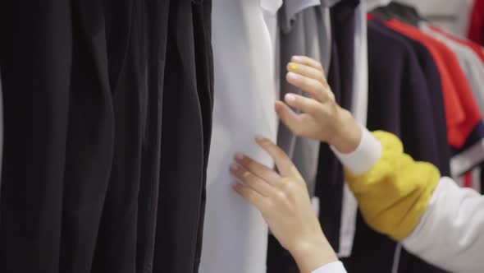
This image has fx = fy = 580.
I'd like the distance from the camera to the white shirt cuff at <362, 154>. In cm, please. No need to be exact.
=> 94 cm
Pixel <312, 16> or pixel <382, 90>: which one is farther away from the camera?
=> pixel <382, 90>
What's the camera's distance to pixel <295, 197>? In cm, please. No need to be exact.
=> 82 cm
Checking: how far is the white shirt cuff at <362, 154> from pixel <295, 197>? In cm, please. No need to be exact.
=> 18 cm
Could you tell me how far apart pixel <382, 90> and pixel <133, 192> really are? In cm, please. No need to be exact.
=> 59 cm
